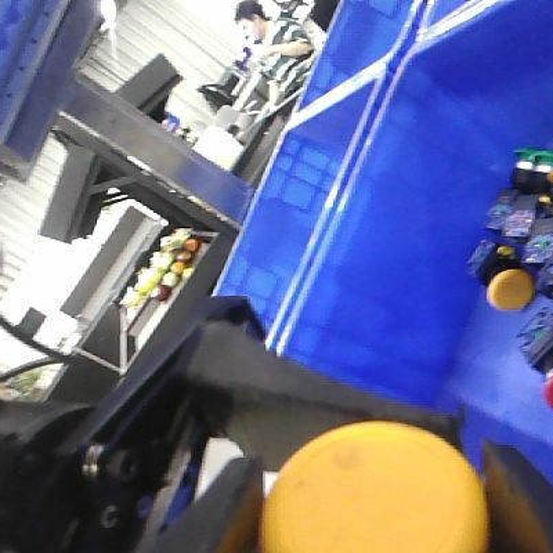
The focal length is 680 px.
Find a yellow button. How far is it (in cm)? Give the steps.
Pixel: (373, 528)
Endpoints: (260, 530), (487, 530)
Size in pixels = 487 - 260 = 227 px
Actual size ≈ 3.2 cm
Depth = focal length × actual size / size in pixels = 680 × 3.2 / 227 = 9.6 cm
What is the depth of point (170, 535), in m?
0.087
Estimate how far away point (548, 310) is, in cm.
49.7
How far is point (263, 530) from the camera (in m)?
0.097
